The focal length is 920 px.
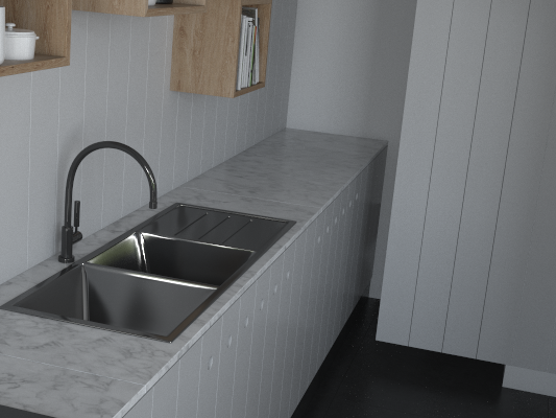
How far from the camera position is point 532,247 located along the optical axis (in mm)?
4010

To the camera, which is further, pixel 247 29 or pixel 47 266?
pixel 247 29

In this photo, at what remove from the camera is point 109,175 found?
115 inches

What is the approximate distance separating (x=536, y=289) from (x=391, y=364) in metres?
0.75

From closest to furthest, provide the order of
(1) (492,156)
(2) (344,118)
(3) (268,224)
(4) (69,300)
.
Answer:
(4) (69,300)
(3) (268,224)
(1) (492,156)
(2) (344,118)

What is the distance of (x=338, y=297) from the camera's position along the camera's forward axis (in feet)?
13.5

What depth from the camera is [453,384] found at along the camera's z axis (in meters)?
4.17

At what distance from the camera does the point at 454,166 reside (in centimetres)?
402

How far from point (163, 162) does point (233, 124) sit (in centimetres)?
82

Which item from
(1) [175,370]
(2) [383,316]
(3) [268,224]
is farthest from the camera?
(2) [383,316]

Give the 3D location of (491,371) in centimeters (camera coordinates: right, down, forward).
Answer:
(100, 76, 434)

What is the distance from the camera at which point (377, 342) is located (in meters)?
4.56

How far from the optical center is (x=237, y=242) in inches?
115

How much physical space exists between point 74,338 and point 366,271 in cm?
294

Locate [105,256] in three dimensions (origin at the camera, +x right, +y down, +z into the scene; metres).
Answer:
(-0.51, 0.14, 2.73)

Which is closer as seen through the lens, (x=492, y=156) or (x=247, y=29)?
(x=247, y=29)

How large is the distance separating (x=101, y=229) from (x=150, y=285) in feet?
1.56

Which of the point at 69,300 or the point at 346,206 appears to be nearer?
the point at 69,300

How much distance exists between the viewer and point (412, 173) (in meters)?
4.08

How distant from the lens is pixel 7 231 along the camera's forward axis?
7.79ft

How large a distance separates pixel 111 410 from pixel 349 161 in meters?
2.70

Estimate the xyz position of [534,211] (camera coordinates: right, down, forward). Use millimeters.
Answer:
(1094, 11, 3973)

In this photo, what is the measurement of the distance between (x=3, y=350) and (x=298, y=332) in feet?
5.05
